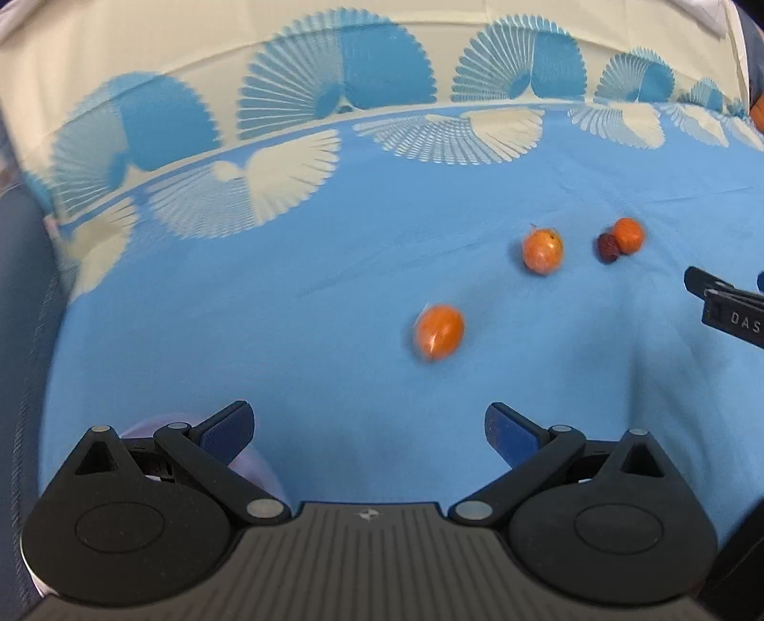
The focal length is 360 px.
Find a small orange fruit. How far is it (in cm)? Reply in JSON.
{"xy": [542, 246], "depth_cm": 27.4}
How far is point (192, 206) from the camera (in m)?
0.40
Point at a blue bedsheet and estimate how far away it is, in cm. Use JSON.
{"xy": [290, 315], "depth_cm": 30.2}
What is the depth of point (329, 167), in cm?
40.0
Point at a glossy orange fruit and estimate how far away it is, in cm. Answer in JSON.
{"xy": [439, 330], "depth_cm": 25.1}
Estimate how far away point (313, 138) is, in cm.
42.4
